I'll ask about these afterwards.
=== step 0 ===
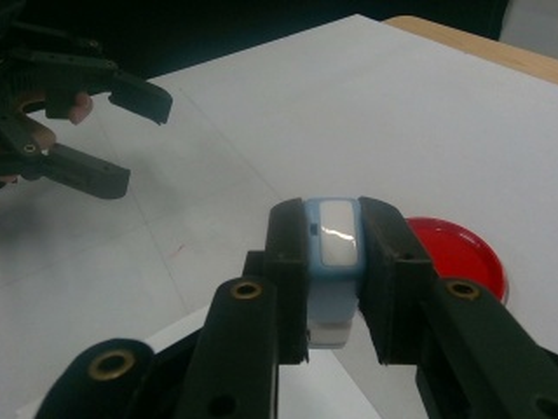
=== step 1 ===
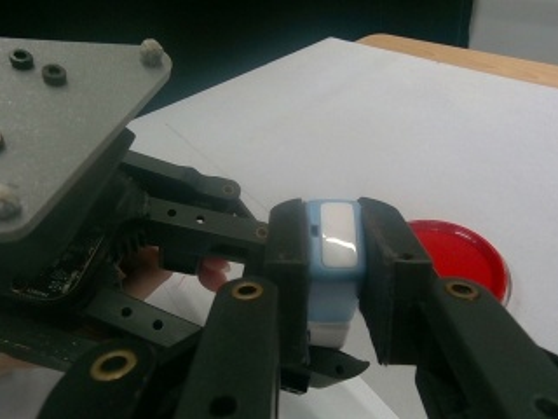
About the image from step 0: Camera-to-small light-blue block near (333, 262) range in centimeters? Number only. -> 8.7
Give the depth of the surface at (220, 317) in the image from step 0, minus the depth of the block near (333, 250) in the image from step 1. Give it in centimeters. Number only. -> -2.4
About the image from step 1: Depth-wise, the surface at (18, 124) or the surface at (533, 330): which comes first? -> surface at (18, 124)
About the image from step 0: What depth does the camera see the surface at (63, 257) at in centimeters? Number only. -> 26.5
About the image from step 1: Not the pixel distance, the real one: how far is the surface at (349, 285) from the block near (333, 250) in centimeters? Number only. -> 0.9
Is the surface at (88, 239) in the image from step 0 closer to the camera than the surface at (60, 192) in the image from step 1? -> no
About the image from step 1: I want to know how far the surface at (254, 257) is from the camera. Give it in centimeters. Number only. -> 14.7
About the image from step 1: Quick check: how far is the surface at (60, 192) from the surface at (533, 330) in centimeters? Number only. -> 20.9
